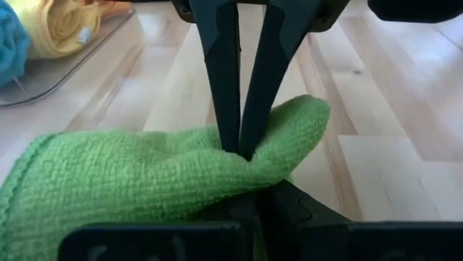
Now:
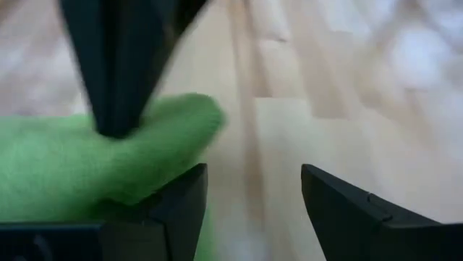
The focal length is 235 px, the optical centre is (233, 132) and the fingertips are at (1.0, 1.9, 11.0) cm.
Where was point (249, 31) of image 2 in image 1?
[317, 64]
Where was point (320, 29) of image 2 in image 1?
[398, 59]
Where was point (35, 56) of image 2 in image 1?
[107, 92]
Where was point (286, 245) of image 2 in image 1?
out of view
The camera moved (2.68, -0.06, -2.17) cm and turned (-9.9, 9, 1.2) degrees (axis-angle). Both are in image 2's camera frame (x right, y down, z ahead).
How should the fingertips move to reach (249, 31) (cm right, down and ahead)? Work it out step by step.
Match in image 1: (317, 64)
Lens distortion: small
Corrected for the turn = (317, 64) rotated by (9.9, -9, -1.2) degrees = (279, 20)
Parallax in x = 279 - 249 = 30 px
Pixels from centre = 279 - 233 = 46 px
Depth = (focal length * move right - pixels from centre * move ahead) / parallax = (235 * 2.68 - 46 * (-2.17)) / 30 = (629.8 - (-99.82)) / 30 = 729.62 / 30 = 24.3 cm
Right of the camera = (x - centre x) * depth / focal length = (249 - 233) * 24.3 / 235 = 1.7 cm
Down from the camera = (y - centre y) * depth / focal length = (31 - 132) * 24.3 / 235 = -10.4 cm
From the fingertips = (right, down, depth) - fingertips = (1.7, -10.4, 24.3) - (1.0, 1.9, 11.0) = (0.7, -12.3, 13.3) cm
Between the fingers? no
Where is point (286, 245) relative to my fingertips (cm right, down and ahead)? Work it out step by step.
Match in image 1: out of view, so can't triangulate
Estimated depth ≈ 12.7 cm
Right of the camera = (x - centre x) * depth / focal length = (286 - 233) * 12.7 / 235 = 2.9 cm
Down from the camera = (y - centre y) * depth / focal length = (245 - 132) * 12.7 / 235 = 6.1 cm
From the fingertips = (right, down, depth) - fingertips = (2.9, 6.1, 12.7) - (1.0, 1.9, 11.0) = (1.9, 4.2, 1.7) cm
Between the fingers? no
